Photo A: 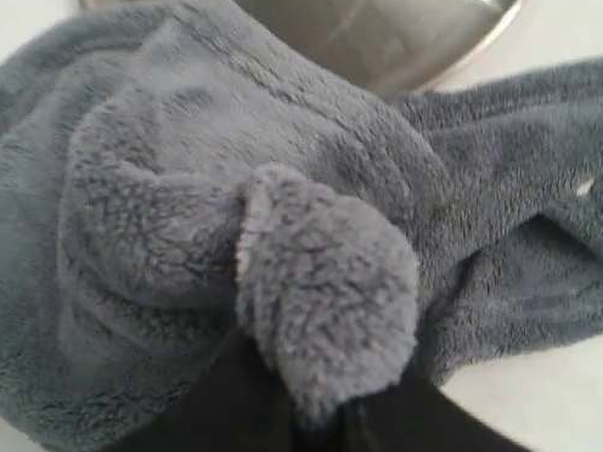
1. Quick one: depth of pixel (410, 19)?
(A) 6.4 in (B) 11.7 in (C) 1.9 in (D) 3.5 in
(B) 11.7 in
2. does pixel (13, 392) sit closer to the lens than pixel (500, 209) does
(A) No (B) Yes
(B) Yes
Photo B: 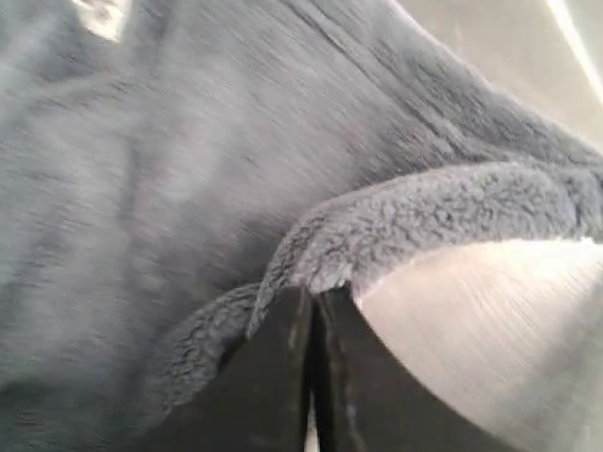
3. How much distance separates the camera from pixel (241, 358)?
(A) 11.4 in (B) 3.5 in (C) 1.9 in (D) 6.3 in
(B) 3.5 in
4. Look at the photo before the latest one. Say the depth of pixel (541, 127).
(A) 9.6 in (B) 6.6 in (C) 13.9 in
(A) 9.6 in
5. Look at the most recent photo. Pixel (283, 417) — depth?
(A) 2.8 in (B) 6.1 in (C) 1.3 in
(A) 2.8 in
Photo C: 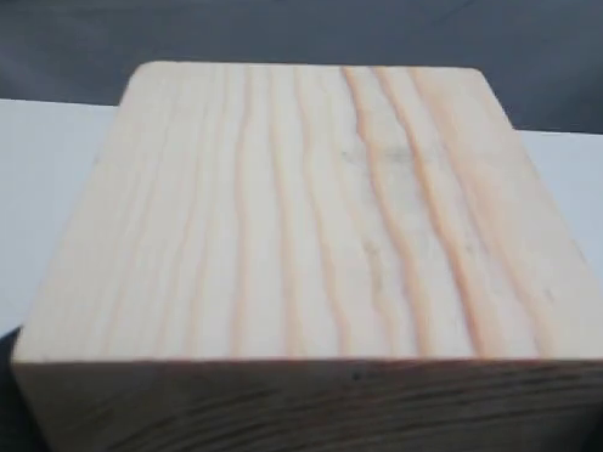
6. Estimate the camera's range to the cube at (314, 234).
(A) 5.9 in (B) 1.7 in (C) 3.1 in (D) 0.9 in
(C) 3.1 in
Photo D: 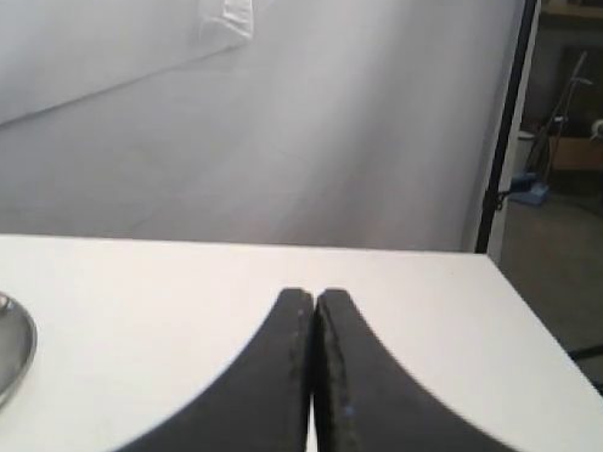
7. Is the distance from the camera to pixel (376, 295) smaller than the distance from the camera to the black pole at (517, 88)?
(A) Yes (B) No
(A) Yes
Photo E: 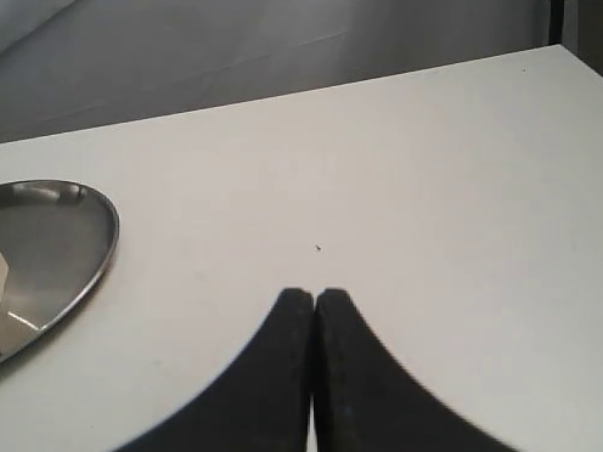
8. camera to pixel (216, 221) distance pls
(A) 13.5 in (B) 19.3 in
(B) 19.3 in
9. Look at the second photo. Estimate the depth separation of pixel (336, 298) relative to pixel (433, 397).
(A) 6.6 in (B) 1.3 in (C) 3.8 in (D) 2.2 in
(B) 1.3 in
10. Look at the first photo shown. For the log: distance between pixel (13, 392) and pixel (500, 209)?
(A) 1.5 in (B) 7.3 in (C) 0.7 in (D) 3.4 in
(B) 7.3 in
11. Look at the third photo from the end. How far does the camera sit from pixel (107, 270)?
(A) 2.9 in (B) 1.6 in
(A) 2.9 in
